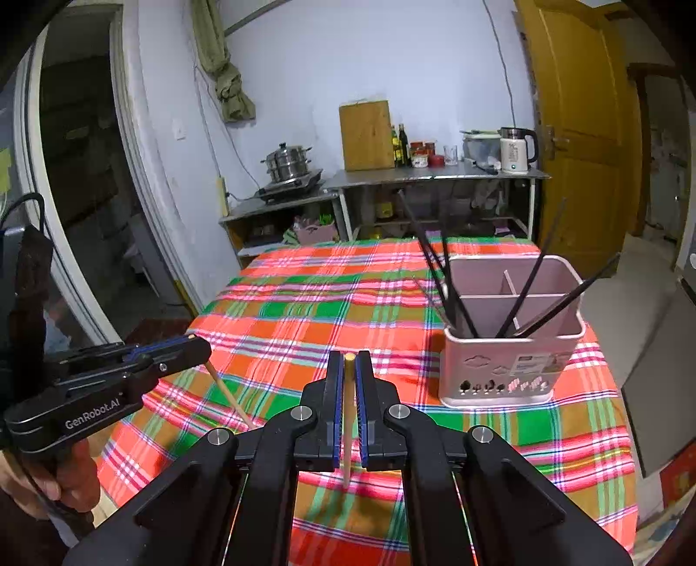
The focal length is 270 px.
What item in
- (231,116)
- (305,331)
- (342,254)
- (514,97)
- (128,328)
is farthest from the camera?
(128,328)

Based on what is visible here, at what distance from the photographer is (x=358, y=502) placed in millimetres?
201

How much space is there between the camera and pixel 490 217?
138.4 cm

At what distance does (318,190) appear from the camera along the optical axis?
1.360 m

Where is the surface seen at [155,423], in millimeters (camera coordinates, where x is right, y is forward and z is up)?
(-298, 304, -205)

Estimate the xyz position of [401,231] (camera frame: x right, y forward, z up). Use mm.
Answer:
(361, 1667, 391)

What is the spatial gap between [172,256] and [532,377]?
5.101 ft

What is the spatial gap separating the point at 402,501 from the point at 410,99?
5.729 feet

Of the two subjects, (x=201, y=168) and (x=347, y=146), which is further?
(x=347, y=146)

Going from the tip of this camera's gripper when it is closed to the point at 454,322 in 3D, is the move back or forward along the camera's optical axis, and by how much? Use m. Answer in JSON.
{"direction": "forward", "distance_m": 0.107}

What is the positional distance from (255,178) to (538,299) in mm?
1901

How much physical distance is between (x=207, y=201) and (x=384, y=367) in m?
1.397

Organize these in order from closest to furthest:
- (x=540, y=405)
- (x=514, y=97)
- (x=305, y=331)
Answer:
(x=540, y=405), (x=305, y=331), (x=514, y=97)

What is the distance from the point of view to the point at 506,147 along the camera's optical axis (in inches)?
37.99

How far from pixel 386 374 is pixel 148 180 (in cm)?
139.0

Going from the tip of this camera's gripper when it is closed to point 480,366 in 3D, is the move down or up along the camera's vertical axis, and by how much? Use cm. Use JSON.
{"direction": "down", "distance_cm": 3.4}

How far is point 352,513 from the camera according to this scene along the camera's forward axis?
191mm

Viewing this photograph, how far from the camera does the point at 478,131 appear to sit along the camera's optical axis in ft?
3.750

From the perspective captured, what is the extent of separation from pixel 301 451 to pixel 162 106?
1577mm

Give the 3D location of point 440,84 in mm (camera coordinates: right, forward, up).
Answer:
(562, 1156, 1227)

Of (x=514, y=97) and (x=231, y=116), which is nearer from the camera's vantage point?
(x=514, y=97)

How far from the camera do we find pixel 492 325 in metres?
0.243

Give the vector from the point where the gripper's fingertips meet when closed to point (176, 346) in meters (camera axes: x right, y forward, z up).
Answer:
(-0.106, 0.011, 0.003)

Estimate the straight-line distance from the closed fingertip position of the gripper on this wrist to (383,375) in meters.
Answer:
0.217

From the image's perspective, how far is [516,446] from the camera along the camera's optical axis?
7.92 inches

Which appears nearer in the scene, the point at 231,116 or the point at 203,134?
the point at 203,134

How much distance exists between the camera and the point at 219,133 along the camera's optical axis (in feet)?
4.226
